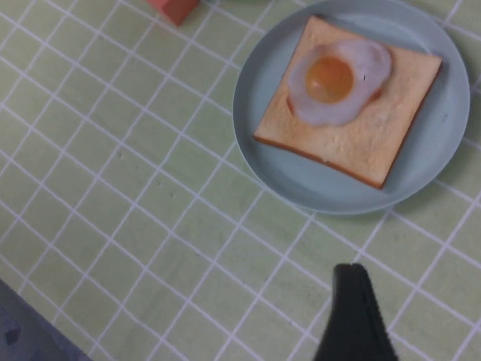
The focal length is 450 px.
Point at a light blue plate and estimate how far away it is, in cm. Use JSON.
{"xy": [314, 186], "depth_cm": 37.6}
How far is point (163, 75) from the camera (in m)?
0.43
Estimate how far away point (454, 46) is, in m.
0.35
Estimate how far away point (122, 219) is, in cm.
41.7
